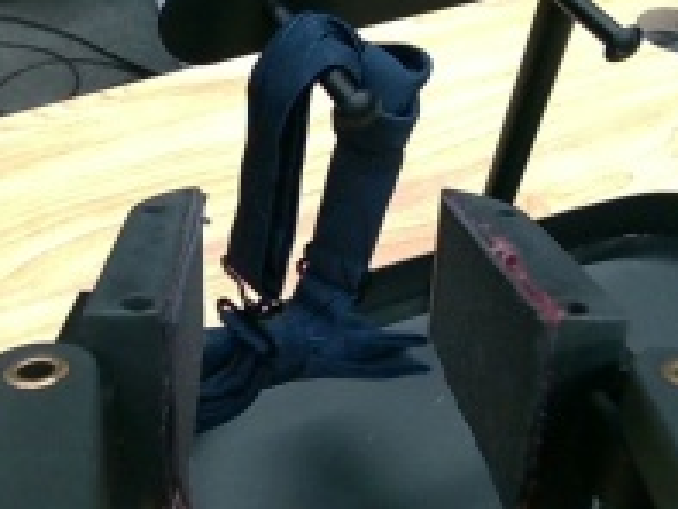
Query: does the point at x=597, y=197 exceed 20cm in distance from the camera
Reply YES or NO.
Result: YES
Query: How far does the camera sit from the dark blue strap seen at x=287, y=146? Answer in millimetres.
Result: around 155mm
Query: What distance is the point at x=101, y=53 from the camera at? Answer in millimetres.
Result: around 1438mm
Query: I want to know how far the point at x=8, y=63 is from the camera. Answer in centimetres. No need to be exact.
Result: around 141cm
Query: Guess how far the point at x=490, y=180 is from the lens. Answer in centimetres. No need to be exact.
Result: around 28cm
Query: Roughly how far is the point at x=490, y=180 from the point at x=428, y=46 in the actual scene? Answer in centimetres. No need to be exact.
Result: around 21cm
